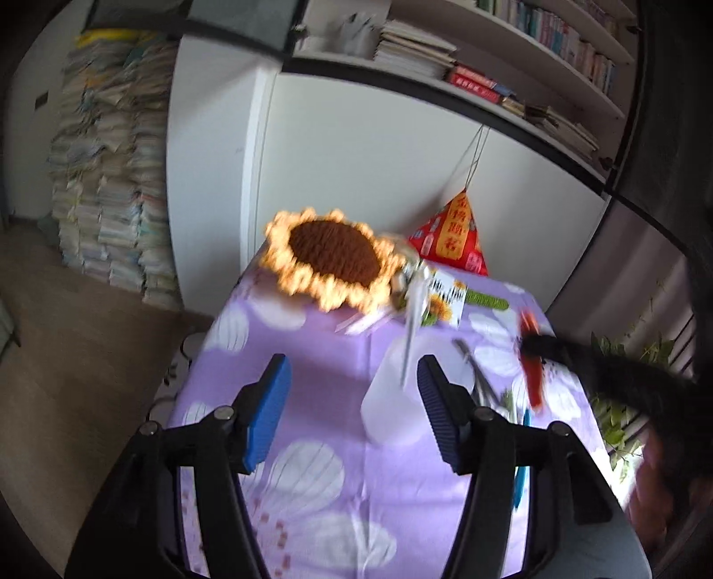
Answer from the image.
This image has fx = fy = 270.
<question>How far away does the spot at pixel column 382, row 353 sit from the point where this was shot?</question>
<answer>32.6 cm</answer>
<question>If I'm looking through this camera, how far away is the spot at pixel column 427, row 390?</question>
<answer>10.7 cm</answer>
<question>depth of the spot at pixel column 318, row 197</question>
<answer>65.4 cm</answer>
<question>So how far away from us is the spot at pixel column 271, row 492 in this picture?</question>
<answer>17.1 cm</answer>
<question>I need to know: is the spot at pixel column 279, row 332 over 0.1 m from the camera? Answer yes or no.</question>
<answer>yes</answer>
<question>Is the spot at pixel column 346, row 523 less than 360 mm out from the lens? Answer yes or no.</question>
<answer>yes</answer>
